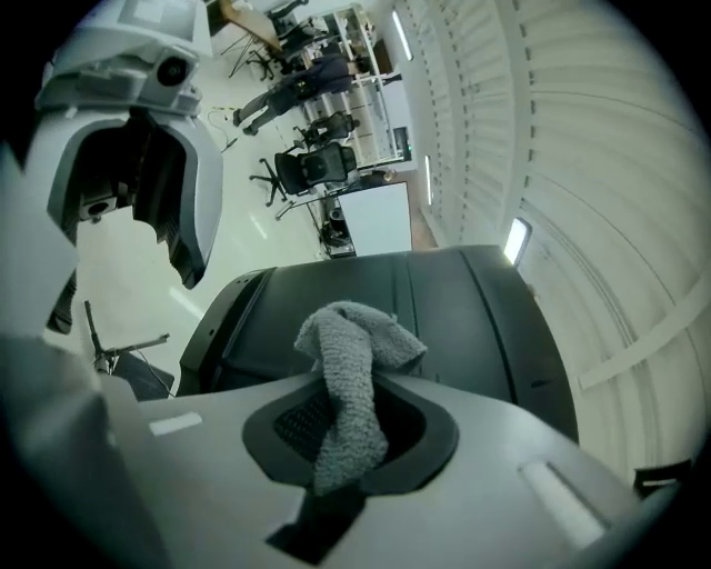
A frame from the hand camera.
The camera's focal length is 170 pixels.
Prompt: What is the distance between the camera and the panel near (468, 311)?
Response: ~222 mm

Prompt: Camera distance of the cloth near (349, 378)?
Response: ~79 mm

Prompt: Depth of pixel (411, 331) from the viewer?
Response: ~220 mm

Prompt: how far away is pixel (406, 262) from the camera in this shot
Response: ~325 mm

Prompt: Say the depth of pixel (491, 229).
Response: ~1958 mm

